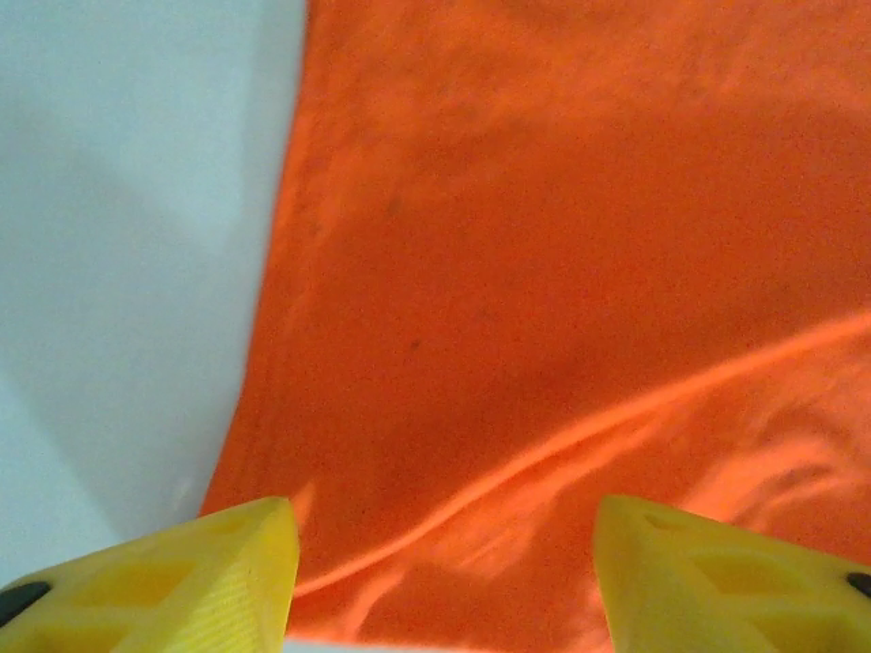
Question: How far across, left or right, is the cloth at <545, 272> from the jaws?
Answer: right: 3.5 cm

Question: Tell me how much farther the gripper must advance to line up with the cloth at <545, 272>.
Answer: approx. 10.7 cm

